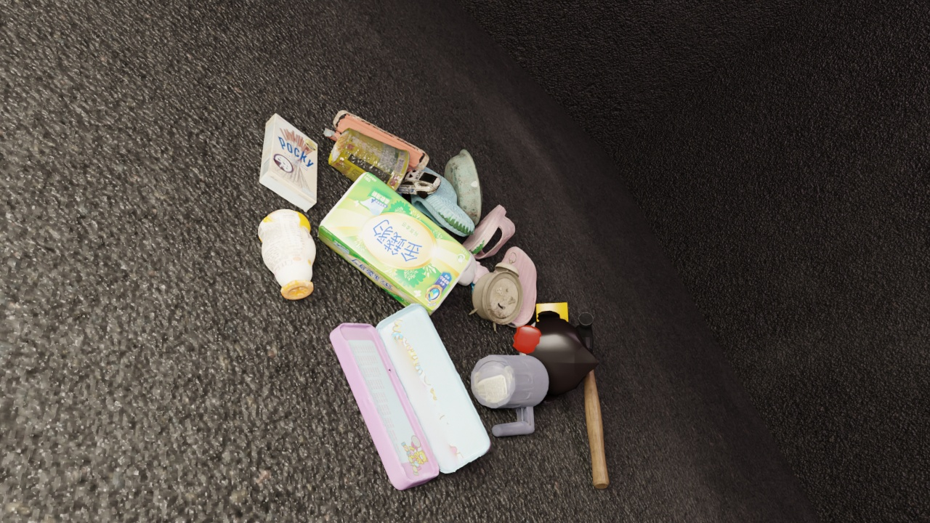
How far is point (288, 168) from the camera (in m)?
0.952
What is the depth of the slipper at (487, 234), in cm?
134.7
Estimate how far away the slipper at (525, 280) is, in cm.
132.3
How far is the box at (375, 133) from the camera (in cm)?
115.5
